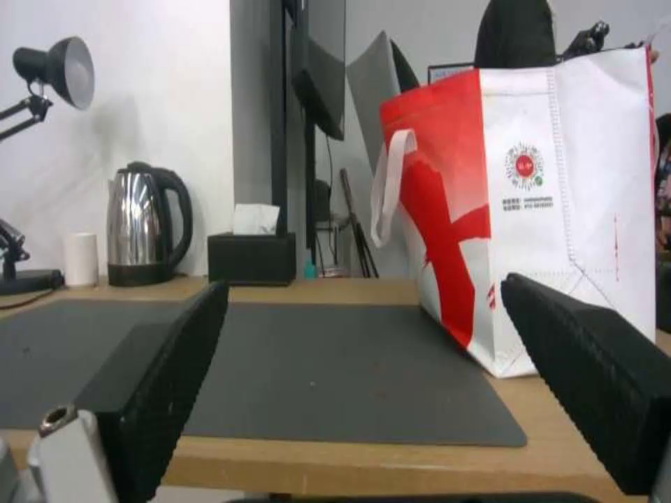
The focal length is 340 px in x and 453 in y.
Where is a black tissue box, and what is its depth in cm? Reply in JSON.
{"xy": [245, 260], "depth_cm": 83.1}
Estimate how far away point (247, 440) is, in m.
0.29
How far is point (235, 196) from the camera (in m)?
0.94
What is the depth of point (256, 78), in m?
1.05
